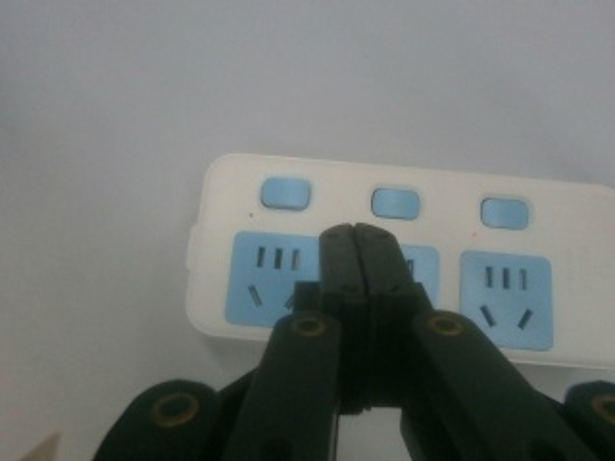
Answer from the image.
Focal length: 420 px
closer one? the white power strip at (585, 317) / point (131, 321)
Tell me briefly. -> The white power strip at (585, 317) sits closer.
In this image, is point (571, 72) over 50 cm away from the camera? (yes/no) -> no
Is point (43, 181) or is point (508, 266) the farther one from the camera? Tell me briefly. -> Point (43, 181) is deeper.
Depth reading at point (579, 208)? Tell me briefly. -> It's about 15.9 cm away.
